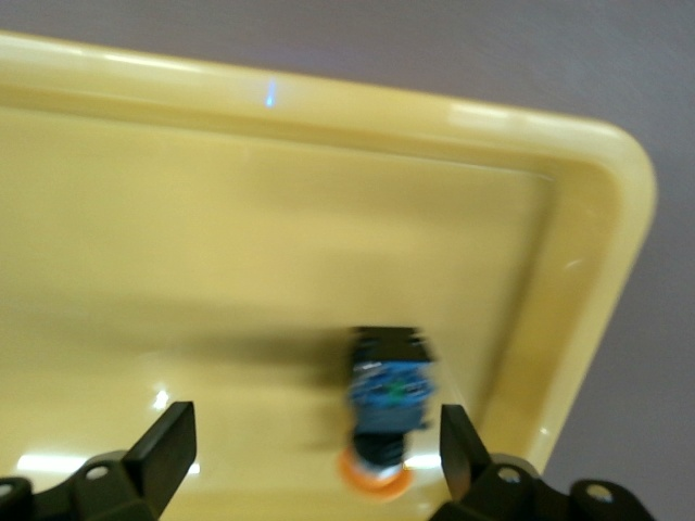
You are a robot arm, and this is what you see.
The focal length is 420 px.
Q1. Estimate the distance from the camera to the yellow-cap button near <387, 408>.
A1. From where the picture was taken, the yellow-cap button near <387, 408> is about 184 mm away.

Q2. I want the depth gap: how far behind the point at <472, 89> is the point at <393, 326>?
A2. The extra depth of the point at <393, 326> over the point at <472, 89> is 39 mm.

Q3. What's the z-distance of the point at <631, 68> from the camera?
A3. The distance between the lens and the point at <631, 68> is 168 mm.

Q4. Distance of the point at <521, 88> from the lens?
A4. Measured from the camera, the point at <521, 88> is 166 mm away.

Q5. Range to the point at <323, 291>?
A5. The distance from the camera to the point at <323, 291> is 191 mm.

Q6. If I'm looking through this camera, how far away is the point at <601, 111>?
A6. Seen from the camera, the point at <601, 111> lies at a depth of 174 mm.

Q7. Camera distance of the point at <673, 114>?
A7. From the lens, the point at <673, 114> is about 178 mm away.

